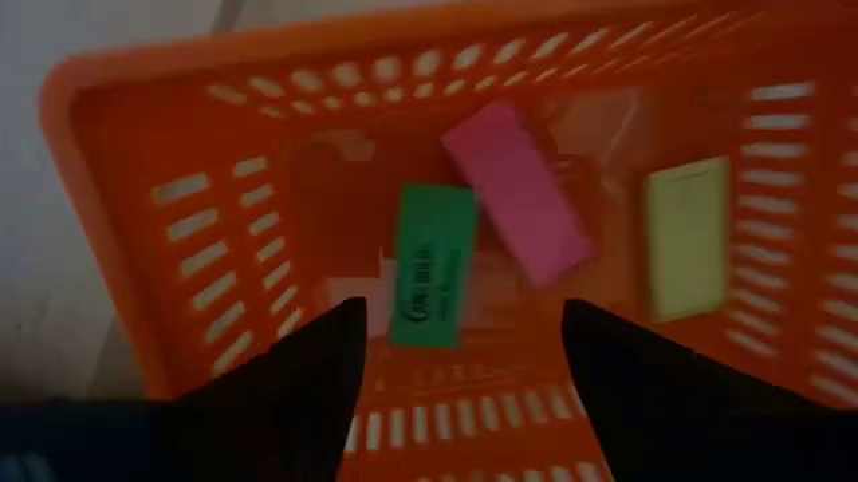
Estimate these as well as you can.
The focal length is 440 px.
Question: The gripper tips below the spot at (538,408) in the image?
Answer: no

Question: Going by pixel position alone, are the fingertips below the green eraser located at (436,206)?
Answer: yes

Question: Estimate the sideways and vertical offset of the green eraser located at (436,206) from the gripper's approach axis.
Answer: left: 0.9 cm, then up: 2.6 cm

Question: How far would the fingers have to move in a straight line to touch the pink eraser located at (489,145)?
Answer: about 4.5 cm

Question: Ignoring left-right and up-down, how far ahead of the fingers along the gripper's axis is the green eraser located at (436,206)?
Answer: about 1.4 cm

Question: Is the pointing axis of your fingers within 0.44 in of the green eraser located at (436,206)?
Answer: no

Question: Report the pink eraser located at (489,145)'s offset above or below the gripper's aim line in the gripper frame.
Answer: up: 4.1 cm

